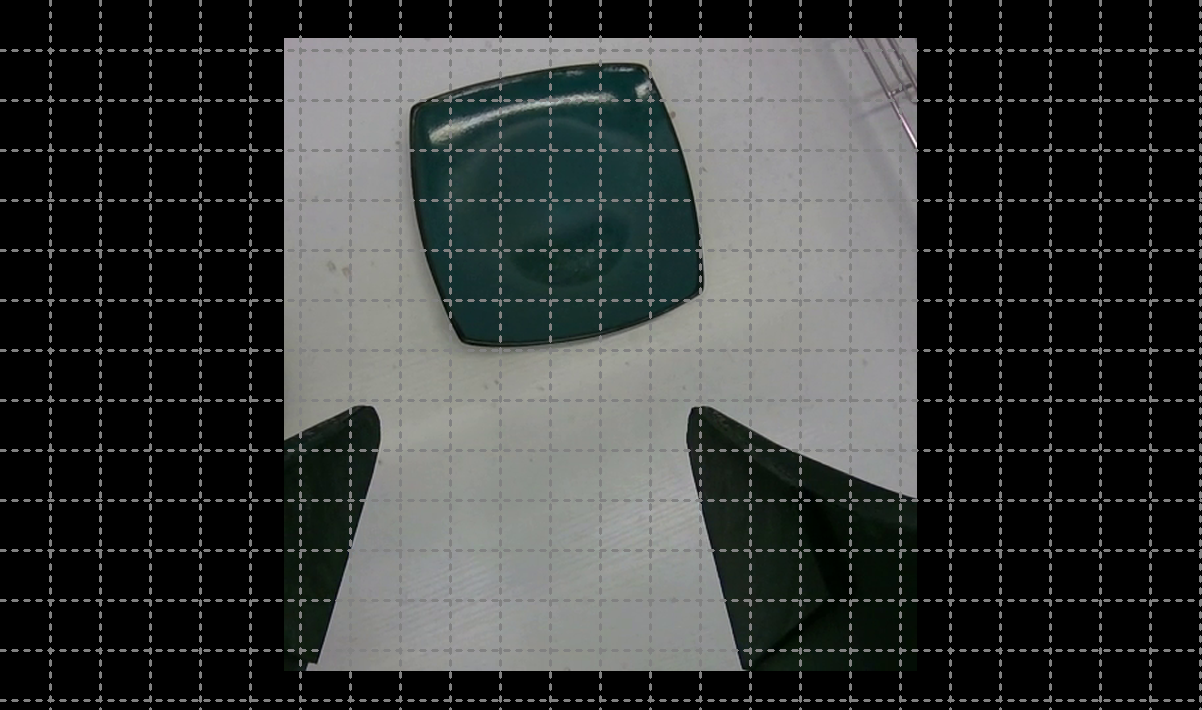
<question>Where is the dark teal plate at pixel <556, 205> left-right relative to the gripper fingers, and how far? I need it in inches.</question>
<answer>0.4 in to the right</answer>
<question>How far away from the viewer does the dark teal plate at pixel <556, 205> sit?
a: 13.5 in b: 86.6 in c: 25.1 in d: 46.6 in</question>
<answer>a</answer>
